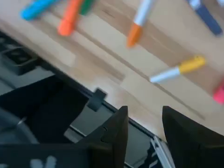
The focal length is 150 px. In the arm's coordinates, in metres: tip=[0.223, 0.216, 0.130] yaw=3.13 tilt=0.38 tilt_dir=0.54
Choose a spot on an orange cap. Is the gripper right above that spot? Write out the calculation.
Orange cap: pixel (137, 24)
Where the gripper would land: (168, 49)
Error right in the picture ≈ -0.046 m
Error up in the picture ≈ 0.033 m
Picture right, in the arm's axes = (cos(yaw), sin(yaw)) = (cos(3.13), sin(3.13)) = (-1.000, 0.012)
Picture up, in the arm's axes = (-sin(yaw), cos(yaw)) = (-0.012, -1.000)
Move = error right × picture right + error up × picture up = -0.046 × (-1.000, 0.012) + 0.033 × (-0.012, -1.000) = (0.046, -0.034) m
New position = tip + move = (0.223, 0.216) + (0.046, -0.034) = (0.269, 0.182) m
Length of the move = √(0.046² + (-0.034)²) = 0.057 m
Lined up (within 0.02 m)? 0.057 ≥ 0.02, so no
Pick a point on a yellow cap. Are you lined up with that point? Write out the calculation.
Yellow cap: pixel (192, 64)
Where the gripper would land: (168, 49)
Error right in the picture ≈ 0.036 m
Error up in the picture ≈ -0.017 m
Picture right, in the arm's axes = (cos(yaw), sin(yaw)) = (cos(3.13), sin(3.13)) = (-1.000, 0.012)
Picture up, in the arm's axes = (-sin(yaw), cos(yaw)) = (-0.012, -1.000)
Move = error right × picture right + error up × picture up = 0.036 × (-1.000, 0.012) + (-0.017) × (-0.012, -1.000) = (-0.036, 0.017) m
New position = tip + move = (0.223, 0.216) + (-0.036, 0.017) = (0.187, 0.233) m
Length of the move = √((-0.036)² + 0.017²) = 0.040 m
Lined up (within 0.02 m)? 0.040 ≥ 0.02, so no
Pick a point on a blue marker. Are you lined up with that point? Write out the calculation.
Blue marker: pixel (37, 7)
Where the gripper would land: (168, 49)
Error right in the picture ≈ -0.212 m
Error up in the picture ≈ 0.053 m
Picture right, in the arm's axes = (cos(yaw), sin(yaw)) = (cos(3.13), sin(3.13)) = (-1.000, 0.012)
Picture up, in the arm's axes = (-sin(yaw), cos(yaw)) = (-0.012, -1.000)
Move = error right × picture right + error up × picture up = -0.212 × (-1.000, 0.012) + 0.053 × (-0.012, -1.000) = (0.211, -0.056) m
New position = tip + move = (0.223, 0.216) + (0.211, -0.056) = (0.434, 0.160) m
Length of the move = √(0.211² + (-0.056)²) = 0.218 m
Lined up (within 0.02 m)? 0.218 ≥ 0.02, so no
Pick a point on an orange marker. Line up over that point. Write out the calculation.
Orange marker: pixel (70, 18)
Where the gripper would land: (168, 49)
Error right in the picture ≈ -0.154 m
Error up in the picture ≈ 0.038 m
Picture right, in the arm's axes = (cos(yaw), sin(yaw)) = (cos(3.13), sin(3.13)) = (-1.000, 0.012)
Picture up, in the arm's axes = (-sin(yaw), cos(yaw)) = (-0.012, -1.000)
Move = error right × picture right + error up × picture up = -0.154 × (-1.000, 0.012) + 0.038 × (-0.012, -1.000) = (0.154, -0.040) m
New position = tip + move = (0.223, 0.216) + (0.154, -0.040) = (0.377, 0.176) m
Length of the move = √(0.154² + (-0.040)²) = 0.159 m
Lined up before the move (within 0.02 m)? 0.159 ≥ 0.02, so no
